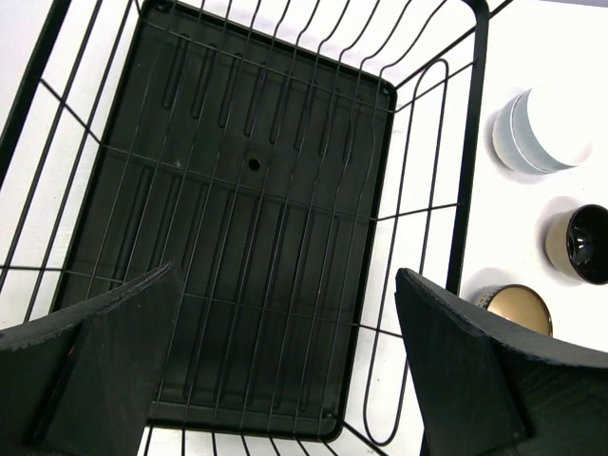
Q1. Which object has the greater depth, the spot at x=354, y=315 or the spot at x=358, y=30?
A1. The spot at x=358, y=30.

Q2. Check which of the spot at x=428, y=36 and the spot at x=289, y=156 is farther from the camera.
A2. The spot at x=428, y=36.

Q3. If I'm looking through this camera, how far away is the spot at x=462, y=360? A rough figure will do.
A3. 9 cm.

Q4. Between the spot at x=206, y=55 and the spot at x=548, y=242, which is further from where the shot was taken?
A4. The spot at x=548, y=242.

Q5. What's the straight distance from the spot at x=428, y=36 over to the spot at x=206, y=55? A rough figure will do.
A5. 33 cm.

